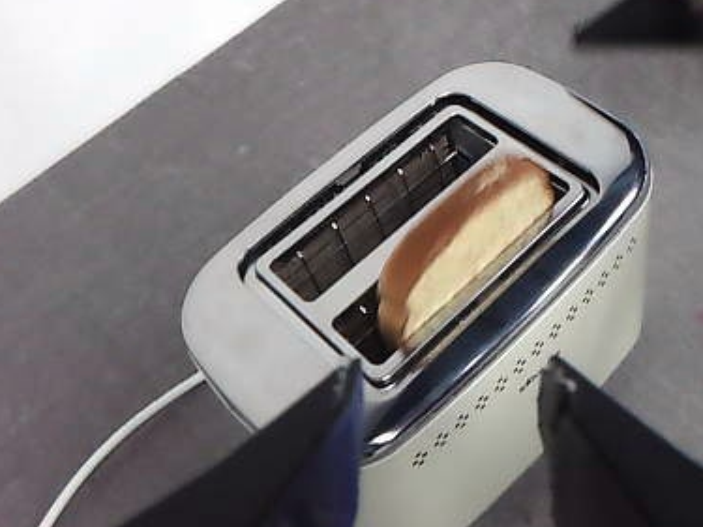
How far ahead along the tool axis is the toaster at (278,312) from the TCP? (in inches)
About 11in along the axis.
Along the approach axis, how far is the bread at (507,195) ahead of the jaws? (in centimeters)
The bread at (507,195) is 29cm ahead.
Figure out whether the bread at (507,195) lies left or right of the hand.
Right.
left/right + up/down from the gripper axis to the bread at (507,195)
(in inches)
Go 1in to the right and 3in down.
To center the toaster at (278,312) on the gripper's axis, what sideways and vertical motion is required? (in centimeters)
Move 9cm to the left and 12cm down.
